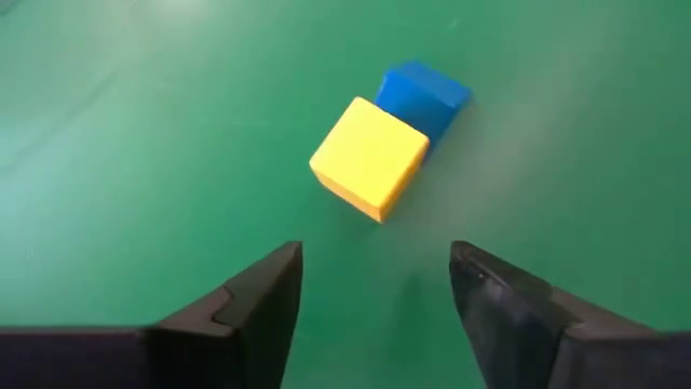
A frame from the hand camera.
For the blue block at (425, 96) versus the yellow cube at (370, 159) in the camera frame, the vertical direction is up.
From the camera's view, the hand is located, with respect to the blue block at (425, 96), on the left.
